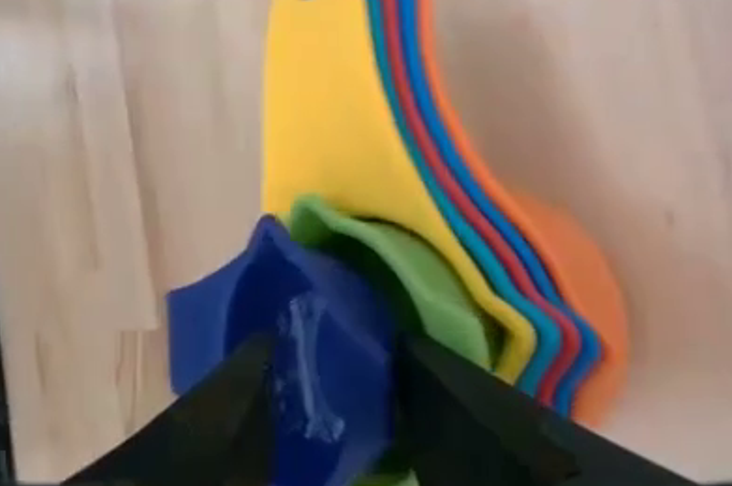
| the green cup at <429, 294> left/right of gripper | right |
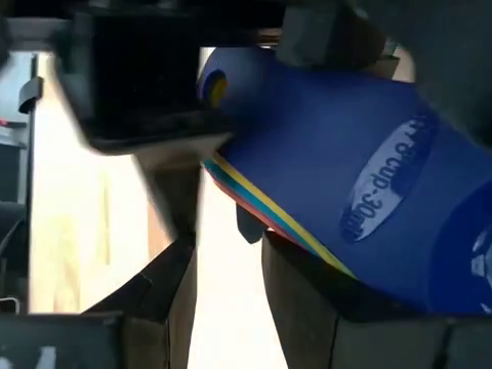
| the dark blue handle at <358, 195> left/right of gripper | right |
